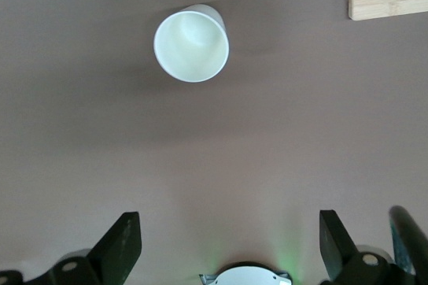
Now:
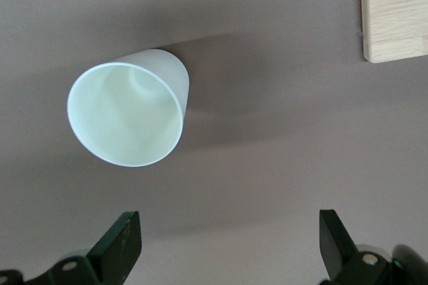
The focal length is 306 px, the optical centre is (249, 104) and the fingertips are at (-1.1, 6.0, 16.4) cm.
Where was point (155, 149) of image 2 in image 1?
[204, 72]
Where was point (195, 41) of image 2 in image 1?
out of view
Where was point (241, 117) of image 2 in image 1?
[260, 57]
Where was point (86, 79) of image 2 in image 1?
[167, 23]
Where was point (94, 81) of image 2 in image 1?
[169, 25]
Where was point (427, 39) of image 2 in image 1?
[392, 5]
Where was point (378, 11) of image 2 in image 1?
out of view
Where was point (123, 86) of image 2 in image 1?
[178, 31]
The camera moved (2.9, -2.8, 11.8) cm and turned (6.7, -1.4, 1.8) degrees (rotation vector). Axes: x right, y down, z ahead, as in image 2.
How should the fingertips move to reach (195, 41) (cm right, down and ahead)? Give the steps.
Same point in image 1: out of view, so can't triangulate
Depth ≈ 26.0 cm
Right of the camera = (x - centre x) × depth / focal length = (195 - 249) × 26.0 / 306 = -4.6 cm
Down from the camera = (y - centre y) × depth / focal length = (41 - 104) × 26.0 / 306 = -5.4 cm
From the fingertips = (right, down, depth) - fingertips = (-4.6, -5.4, 26.0) - (-1.1, 6.0, 16.4) = (-3.5, -11.4, 9.6) cm
Would closing now pinch that exact spot? no
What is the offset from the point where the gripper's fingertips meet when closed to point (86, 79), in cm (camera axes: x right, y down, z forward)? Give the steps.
Same point in image 1: (167, 23)
Lens distortion: small
Corrected for the turn = (167, 23) rotated by (-6.7, 1.4, -1.8) degrees = (175, 63)
Disparity in x = 175 - 86 = 89 px
Pixels from centre = 175 - 249 = -74 px
Depth = (focal length × move right - pixels from centre × move ahead) / disparity = (306 × 2.9 - (-74) × 11.8) / 89 = (887.4 - (-873.2)) / 89 = 1760.6 / 89 = 19.8 cm
Right of the camera = (x - centre x) × depth / focal length = (86 - 249) × 19.8 / 306 = -10.5 cm
Down from the camera = (y - centre y) × depth / focal length = (79 - 104) × 19.8 / 306 = -1.6 cm
From the fingertips = (right, down, depth) - fingertips = (-10.5, -1.6, 19.8) - (-1.1, 6.0, 16.4) = (-9.4, -7.6, 3.4) cm
Would closing now pinch that exact spot? no
